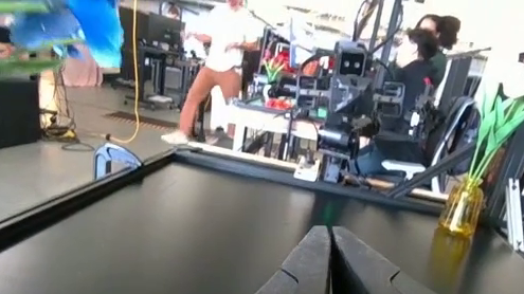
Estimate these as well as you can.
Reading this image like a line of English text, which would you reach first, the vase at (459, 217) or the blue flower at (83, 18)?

the blue flower

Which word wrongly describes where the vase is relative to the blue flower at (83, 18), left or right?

left

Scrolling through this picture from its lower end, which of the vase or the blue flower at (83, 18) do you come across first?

the vase

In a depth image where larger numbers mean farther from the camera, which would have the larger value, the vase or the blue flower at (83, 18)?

the vase

